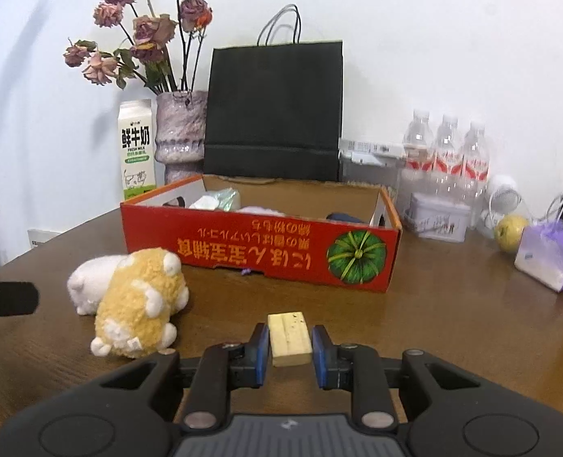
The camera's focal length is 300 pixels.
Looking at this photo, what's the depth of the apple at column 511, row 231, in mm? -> 396
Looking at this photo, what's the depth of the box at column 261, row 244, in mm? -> 312
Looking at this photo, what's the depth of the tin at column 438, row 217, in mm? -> 467
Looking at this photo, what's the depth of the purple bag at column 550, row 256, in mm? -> 309
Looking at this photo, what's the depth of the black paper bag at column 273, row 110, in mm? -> 513
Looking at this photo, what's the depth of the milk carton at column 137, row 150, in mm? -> 555
